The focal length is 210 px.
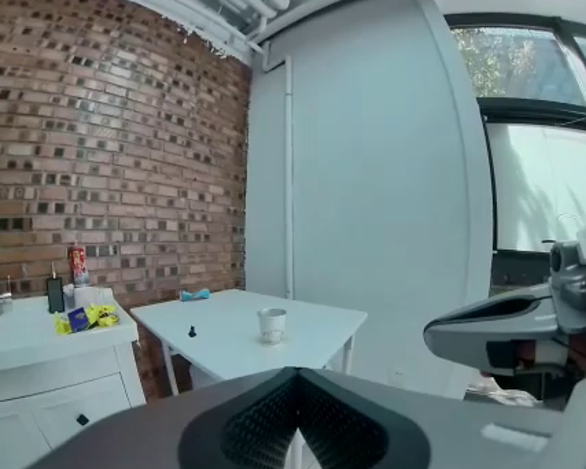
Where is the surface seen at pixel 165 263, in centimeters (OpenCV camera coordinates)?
(-66.9, 13.9, 97.7)

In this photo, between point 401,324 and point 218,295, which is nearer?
point 401,324

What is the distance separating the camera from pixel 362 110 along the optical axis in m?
0.983

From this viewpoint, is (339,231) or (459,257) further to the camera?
(339,231)

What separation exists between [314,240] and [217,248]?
0.608 metres

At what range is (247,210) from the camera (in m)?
1.436

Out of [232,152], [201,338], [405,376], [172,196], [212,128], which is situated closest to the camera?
[201,338]

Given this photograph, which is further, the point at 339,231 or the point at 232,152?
the point at 232,152

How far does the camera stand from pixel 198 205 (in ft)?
3.785

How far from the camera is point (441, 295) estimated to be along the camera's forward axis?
0.735m

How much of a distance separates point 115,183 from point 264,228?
2.826 feet

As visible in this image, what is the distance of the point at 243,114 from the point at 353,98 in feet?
2.681

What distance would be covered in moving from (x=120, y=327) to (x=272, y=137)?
4.307 ft

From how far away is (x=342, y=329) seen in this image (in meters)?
0.579

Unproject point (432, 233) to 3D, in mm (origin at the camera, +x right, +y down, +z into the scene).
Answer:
(589, -17, 780)

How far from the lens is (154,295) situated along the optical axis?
0.911m

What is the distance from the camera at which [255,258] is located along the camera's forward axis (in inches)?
53.95

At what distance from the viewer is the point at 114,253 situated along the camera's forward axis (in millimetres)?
775

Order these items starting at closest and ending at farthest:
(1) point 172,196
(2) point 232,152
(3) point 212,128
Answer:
(1) point 172,196, (3) point 212,128, (2) point 232,152

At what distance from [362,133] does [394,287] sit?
76.5 centimetres

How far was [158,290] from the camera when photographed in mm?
933

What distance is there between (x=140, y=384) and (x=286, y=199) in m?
1.093

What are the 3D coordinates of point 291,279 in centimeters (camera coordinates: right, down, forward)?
(-0.8, 25.9, 117.8)
